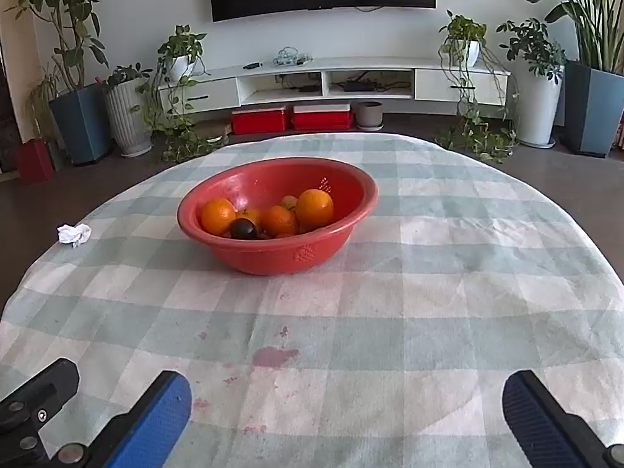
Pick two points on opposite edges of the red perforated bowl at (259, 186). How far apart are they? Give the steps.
True span: about 17.3 cm
Edge pixels: (179, 225), (373, 208)
Apparent span = sqrt((373 - 179)^2 + (225 - 208)^2) = 195 px
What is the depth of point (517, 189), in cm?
48.5
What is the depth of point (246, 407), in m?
0.237
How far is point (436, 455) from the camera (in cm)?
20.2
